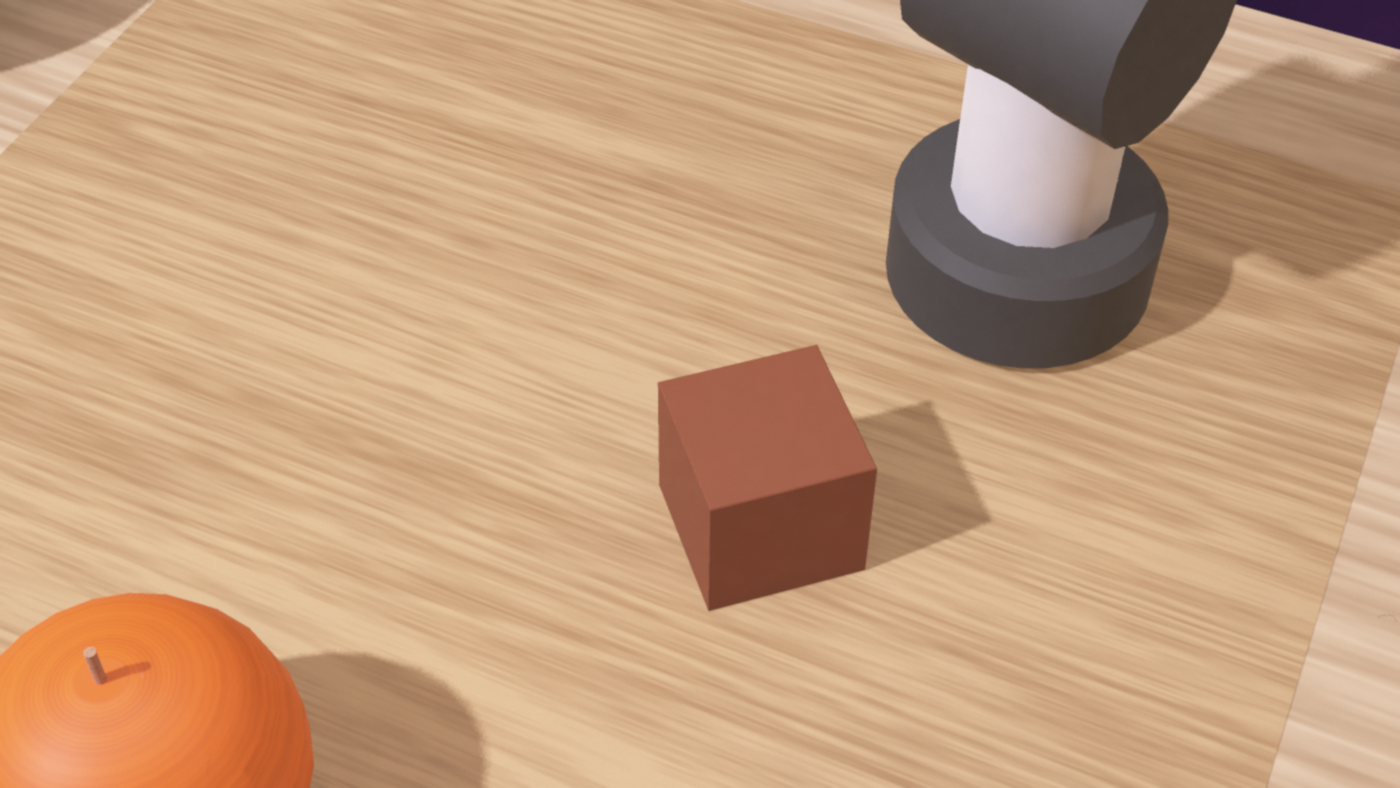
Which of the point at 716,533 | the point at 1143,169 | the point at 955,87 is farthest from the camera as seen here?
the point at 955,87

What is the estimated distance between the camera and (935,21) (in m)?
0.49

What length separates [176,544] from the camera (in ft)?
1.68

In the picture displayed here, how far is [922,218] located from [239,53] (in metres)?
0.24

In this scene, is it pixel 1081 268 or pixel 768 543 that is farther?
pixel 1081 268

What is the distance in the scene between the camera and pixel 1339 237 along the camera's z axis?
0.59 metres

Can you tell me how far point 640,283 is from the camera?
572 mm

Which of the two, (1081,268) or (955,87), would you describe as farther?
(955,87)

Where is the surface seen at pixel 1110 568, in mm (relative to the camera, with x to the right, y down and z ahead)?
(105, 45, 508)

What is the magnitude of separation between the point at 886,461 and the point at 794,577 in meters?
0.05

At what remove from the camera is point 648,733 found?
0.47 m

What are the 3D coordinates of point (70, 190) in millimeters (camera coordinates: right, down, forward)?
(-188, -61, 595)

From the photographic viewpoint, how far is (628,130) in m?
0.61

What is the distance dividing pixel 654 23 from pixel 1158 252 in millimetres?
195

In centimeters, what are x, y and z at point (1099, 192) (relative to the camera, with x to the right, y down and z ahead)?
(10.5, -5.3, 52.5)

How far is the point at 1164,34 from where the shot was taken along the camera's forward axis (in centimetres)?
47.4

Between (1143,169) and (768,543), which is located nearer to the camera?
(768,543)

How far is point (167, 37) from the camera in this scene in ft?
2.11

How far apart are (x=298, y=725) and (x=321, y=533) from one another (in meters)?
0.10

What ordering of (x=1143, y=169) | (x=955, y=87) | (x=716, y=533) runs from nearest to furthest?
(x=716, y=533) < (x=1143, y=169) < (x=955, y=87)

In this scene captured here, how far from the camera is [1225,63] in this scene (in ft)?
2.09

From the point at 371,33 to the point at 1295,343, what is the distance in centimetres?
30.4

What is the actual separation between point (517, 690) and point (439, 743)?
2.3cm
